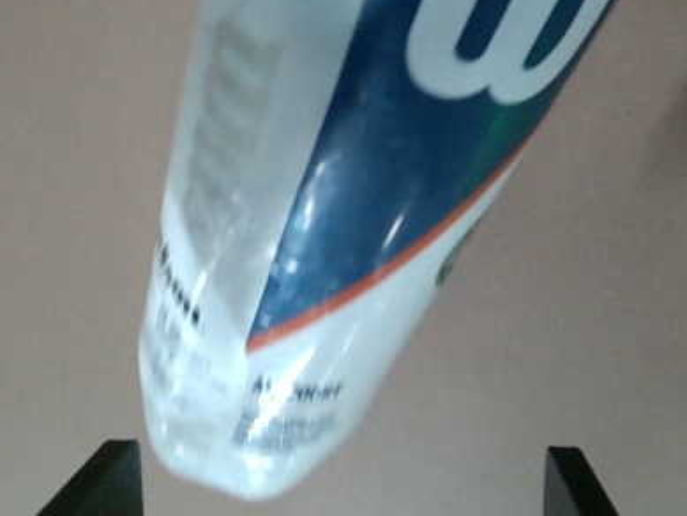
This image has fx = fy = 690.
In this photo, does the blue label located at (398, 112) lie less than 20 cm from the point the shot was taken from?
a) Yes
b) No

a)

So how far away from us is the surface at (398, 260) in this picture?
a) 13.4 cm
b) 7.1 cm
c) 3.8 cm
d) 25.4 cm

a)

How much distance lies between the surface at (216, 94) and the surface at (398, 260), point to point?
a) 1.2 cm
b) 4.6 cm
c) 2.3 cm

b)

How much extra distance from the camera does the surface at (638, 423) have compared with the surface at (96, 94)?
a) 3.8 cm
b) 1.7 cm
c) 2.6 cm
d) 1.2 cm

a)

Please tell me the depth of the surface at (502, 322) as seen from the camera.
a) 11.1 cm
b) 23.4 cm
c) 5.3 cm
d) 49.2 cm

b)

